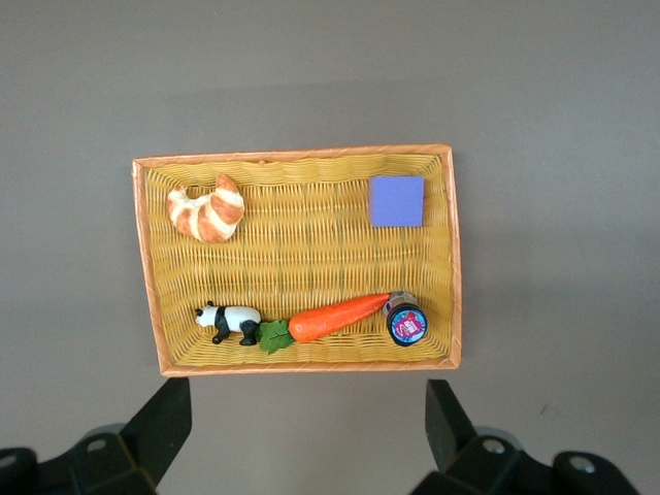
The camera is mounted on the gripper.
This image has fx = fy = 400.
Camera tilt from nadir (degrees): 7°
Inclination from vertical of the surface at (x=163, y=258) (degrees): 25°
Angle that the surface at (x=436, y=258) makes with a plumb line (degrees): 25°
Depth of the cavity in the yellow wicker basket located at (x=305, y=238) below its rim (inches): 2.5 in
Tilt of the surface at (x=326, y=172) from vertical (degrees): 27°
